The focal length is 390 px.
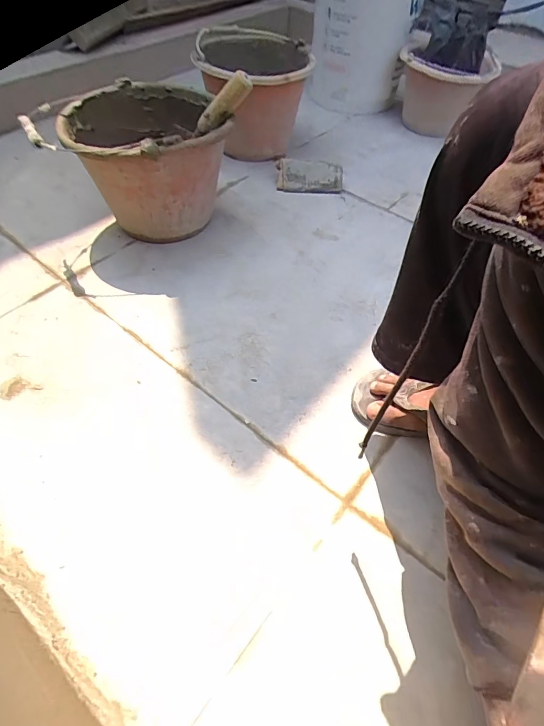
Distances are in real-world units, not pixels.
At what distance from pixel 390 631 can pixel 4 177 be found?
1057 millimetres

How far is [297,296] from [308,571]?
434 mm

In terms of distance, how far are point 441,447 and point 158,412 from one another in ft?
1.247

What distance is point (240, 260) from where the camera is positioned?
29.14 inches

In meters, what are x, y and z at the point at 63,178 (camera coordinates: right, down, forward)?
(-0.449, -0.398, 0.844)

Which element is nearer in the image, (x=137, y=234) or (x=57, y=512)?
(x=57, y=512)

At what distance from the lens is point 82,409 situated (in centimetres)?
55.3

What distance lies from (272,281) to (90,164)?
0.345 metres

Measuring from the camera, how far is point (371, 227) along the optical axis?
82.1 centimetres

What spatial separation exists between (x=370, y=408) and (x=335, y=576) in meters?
0.214

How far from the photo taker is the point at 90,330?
0.630 metres

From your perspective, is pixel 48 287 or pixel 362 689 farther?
pixel 48 287

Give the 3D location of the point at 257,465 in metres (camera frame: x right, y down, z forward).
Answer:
(-0.019, 0.134, 0.511)

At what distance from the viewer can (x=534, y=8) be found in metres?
1.312

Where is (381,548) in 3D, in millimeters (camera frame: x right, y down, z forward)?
(128, 215, 456)

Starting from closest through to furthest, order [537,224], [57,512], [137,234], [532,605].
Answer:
1. [537,224]
2. [532,605]
3. [57,512]
4. [137,234]

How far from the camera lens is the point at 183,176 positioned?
655mm

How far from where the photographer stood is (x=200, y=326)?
64.1cm

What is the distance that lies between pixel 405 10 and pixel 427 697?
5.162 ft

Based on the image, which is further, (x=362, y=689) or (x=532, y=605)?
(x=362, y=689)

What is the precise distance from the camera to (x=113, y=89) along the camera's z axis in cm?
71.6

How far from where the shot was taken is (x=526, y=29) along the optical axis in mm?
1345

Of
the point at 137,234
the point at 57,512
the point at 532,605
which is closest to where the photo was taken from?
the point at 532,605
